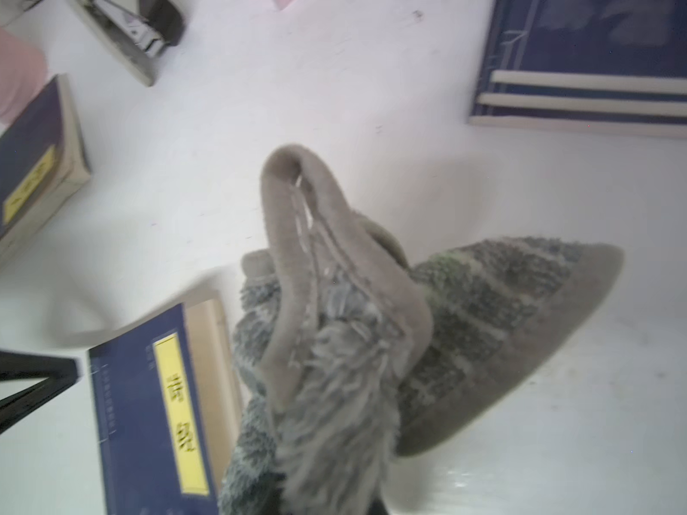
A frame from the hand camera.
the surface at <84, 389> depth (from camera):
8.5 in
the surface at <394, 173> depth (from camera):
7.0 in
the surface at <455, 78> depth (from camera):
7.0 in
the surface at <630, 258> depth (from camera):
6.0 in
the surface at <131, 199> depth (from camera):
8.8 in
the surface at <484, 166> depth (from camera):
6.6 in
